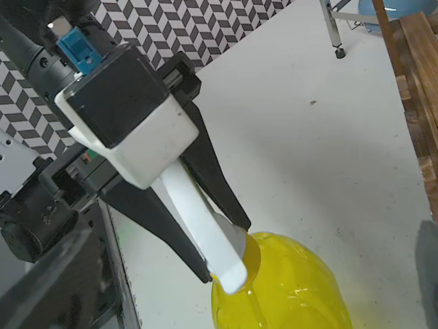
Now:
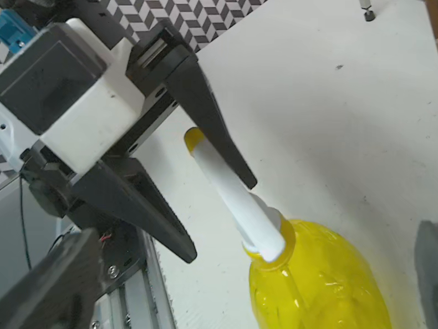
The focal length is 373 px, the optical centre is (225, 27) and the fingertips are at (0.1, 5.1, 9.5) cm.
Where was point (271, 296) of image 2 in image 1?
[234, 315]
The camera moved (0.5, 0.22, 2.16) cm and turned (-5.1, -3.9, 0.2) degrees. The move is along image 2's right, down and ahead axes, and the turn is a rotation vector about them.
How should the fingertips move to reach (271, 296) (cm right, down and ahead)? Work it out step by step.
In image 1: (234, 315)
Lens distortion: small, but non-square pixels can throw off triangulation
Depth: about 23.7 cm
Right of the camera: about 2.9 cm
Down from the camera: about 15.9 cm
Offset = (right, down, depth) - fingertips = (2.9, 15.9, 23.7) - (0.1, 5.1, 9.5) = (2.8, 10.8, 14.2) cm
Between the fingers? no
